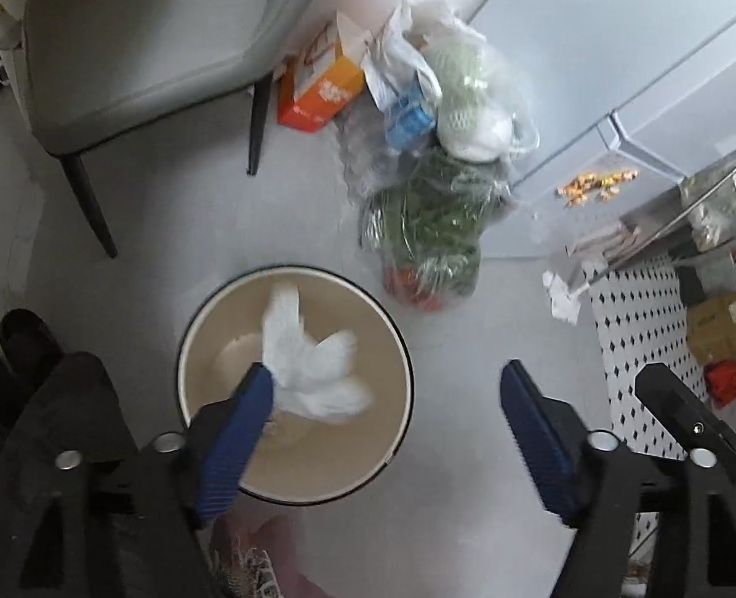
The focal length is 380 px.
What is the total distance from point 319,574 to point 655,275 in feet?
6.69

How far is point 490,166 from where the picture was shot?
0.68m

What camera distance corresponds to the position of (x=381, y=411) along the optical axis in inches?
17.40

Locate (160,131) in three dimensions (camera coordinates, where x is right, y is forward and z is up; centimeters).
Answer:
(-51.4, 76.1, 39.8)

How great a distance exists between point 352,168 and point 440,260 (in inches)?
13.19

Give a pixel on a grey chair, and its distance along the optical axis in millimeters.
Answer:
(137, 40), 345 millimeters

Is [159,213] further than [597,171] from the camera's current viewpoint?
Yes

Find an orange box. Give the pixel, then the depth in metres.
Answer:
[322, 91], 0.797 metres

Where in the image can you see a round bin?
(211,343)

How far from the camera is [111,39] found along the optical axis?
0.33m

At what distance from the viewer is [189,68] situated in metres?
0.37

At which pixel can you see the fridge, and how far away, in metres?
(662, 29), 0.356 metres

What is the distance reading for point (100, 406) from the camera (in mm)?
362

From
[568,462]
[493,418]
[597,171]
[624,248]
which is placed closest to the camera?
[568,462]

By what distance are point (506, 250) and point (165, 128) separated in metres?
0.97

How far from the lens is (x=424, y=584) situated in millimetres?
739

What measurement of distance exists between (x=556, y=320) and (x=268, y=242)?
3.066 feet

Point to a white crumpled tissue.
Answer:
[311, 366]

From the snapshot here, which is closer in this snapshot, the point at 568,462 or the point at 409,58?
the point at 568,462

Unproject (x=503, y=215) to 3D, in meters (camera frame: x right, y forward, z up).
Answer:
(0.290, 0.760, 0.176)

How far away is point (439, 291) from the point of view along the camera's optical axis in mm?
841

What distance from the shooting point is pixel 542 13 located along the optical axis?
57.1 centimetres
